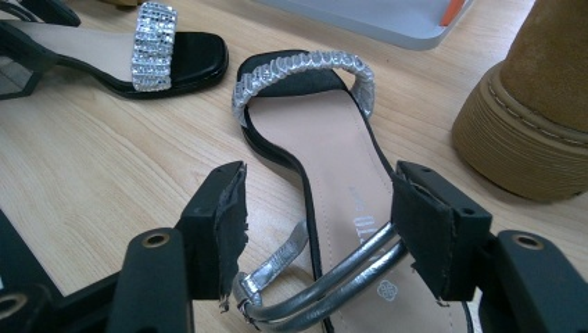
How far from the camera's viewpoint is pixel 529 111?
157 millimetres

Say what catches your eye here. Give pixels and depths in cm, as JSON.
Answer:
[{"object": "silver ankle strap", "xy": [326, 278], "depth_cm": 10.1}]

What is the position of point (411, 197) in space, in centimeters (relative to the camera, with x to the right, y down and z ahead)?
(3.4, 0.9, 8.6)

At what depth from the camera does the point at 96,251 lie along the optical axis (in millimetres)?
180

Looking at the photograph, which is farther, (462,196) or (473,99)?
(473,99)

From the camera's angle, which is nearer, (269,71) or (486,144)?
(486,144)

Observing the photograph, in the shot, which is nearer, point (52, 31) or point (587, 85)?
point (587, 85)

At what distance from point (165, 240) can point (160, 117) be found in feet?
0.683

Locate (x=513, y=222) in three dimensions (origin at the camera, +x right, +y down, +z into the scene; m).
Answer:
(0.129, 0.033, 0.175)

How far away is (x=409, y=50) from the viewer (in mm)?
277

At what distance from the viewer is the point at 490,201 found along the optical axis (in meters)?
0.183

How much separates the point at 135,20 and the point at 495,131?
378 millimetres

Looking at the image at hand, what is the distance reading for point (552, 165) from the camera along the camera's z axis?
156 millimetres

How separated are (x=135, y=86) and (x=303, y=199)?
168 millimetres

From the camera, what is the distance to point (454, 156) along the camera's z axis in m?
0.205

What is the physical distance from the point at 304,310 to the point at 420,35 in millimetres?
267

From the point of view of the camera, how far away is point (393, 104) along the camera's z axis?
0.238m

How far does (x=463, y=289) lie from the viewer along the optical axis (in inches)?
2.81
